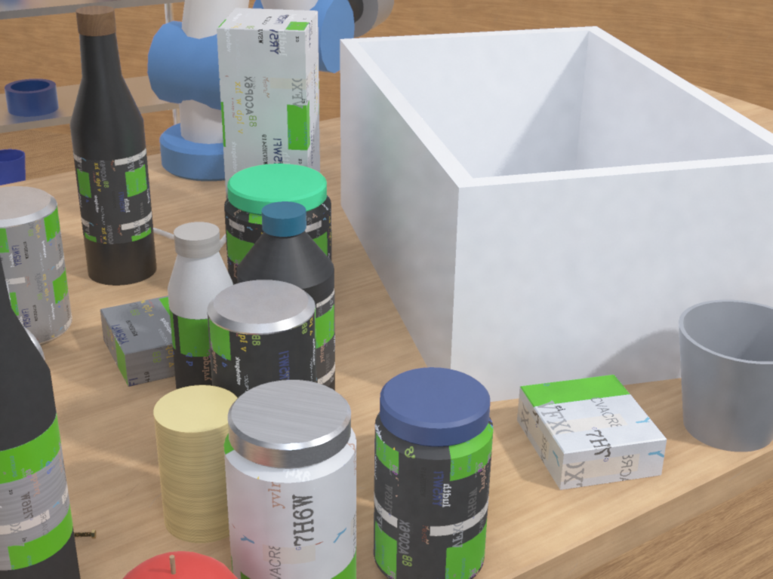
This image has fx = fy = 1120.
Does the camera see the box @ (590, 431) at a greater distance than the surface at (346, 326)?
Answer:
no
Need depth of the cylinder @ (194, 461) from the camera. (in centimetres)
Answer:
64.3
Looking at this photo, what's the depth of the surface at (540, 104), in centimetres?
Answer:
112.1
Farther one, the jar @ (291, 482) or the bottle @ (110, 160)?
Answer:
bottle
